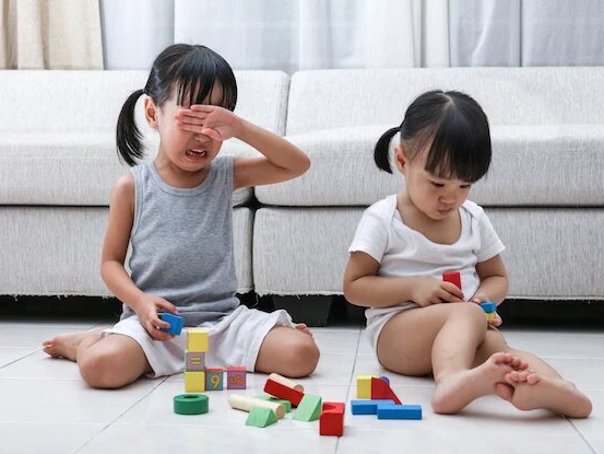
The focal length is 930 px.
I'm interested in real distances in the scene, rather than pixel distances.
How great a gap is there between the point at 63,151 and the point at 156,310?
2.32ft

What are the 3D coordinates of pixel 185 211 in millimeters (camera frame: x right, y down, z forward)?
(-207, -27, 1640)

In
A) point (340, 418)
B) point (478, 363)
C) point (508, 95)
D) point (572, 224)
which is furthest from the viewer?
point (508, 95)

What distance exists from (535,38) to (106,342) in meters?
1.92

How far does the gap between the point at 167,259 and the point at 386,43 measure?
150cm

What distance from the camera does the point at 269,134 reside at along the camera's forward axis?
160cm

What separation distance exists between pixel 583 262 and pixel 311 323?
2.02ft

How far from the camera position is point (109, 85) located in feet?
8.81

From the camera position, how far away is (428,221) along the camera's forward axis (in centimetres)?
159

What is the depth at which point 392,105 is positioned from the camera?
2.58 m

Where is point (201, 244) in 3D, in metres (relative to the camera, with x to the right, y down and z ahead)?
(-0.18, 0.03, 1.64)

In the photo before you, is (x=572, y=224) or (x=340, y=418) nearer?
(x=340, y=418)

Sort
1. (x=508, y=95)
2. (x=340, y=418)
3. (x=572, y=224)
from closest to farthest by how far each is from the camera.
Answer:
(x=340, y=418) < (x=572, y=224) < (x=508, y=95)

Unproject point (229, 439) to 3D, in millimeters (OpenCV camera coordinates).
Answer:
(-88, 260, 1136)

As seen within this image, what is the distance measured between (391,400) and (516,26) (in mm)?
1913

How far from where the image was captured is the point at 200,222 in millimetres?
1650

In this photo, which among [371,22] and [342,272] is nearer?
[342,272]

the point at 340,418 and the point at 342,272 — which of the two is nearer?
the point at 340,418

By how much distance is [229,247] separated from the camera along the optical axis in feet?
5.51

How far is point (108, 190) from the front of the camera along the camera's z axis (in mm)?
2062

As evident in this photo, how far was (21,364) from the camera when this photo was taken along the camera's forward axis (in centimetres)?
164

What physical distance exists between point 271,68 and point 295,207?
1102 mm

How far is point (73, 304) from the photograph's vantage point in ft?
8.20
